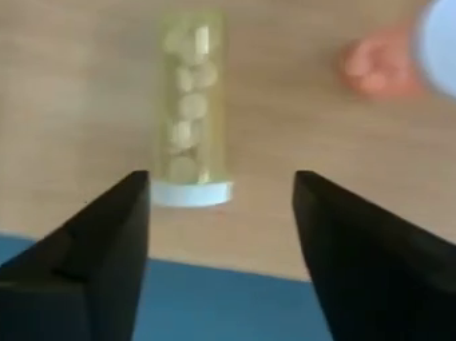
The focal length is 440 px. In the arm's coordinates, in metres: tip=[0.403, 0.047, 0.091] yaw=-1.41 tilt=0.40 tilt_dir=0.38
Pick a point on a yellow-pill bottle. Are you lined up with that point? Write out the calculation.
Yellow-pill bottle: pixel (191, 110)
Spot straight below the gripper: (232, 174)
Gap right in the picture ≈ -0.014 m
Gap up in the picture ≈ 0.024 m
Picture right, in the arm's axes = (cos(yaw), sin(yaw)) = (cos(-1.41), sin(-1.41)) = (0.160, -0.987)
Picture up, in the arm's axes = (-sin(yaw), cos(yaw)) = (0.987, 0.160)
Move = gap right × picture right + gap up × picture up = -0.014 × (0.160, -0.987) + 0.024 × (0.987, 0.160) = (0.021, 0.018) m
Goal = tip + move = (0.403, 0.047) + (0.021, 0.018) = (0.424, 0.065) m
Length of the move = √(0.021² + 0.018²) = 0.028 m
Lined up (within 0.02 m)? 0.028 ≥ 0.02, so no
